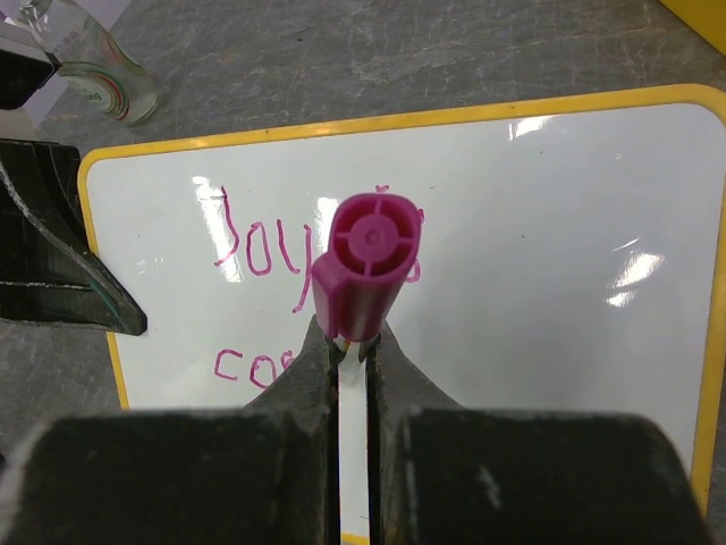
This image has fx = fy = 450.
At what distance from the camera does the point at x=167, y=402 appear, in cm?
25.7 centimeters
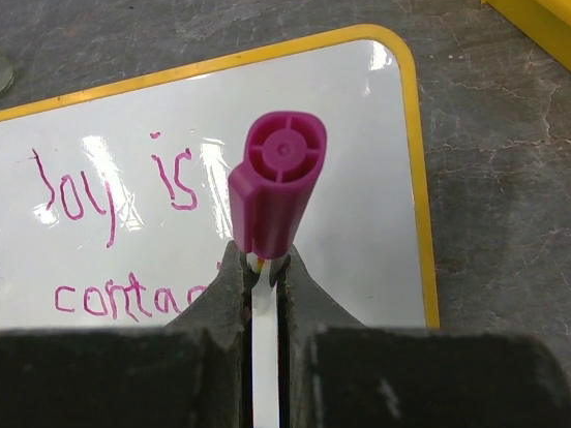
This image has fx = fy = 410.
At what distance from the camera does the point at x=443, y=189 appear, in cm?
27.4 centimeters
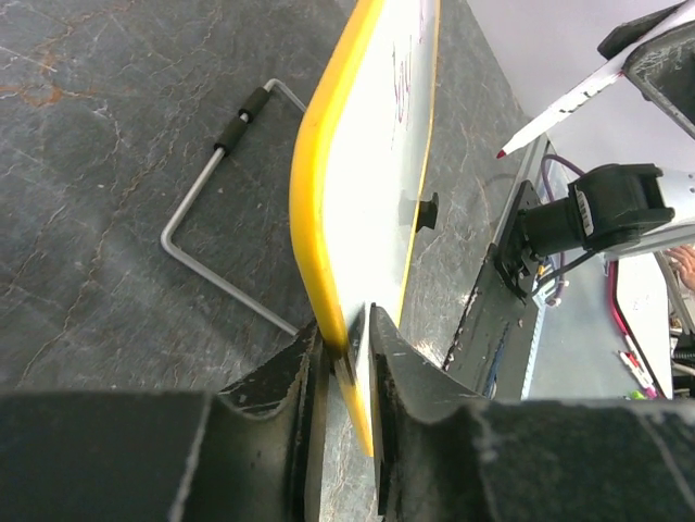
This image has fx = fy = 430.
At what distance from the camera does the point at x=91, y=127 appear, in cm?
20.2 centimeters
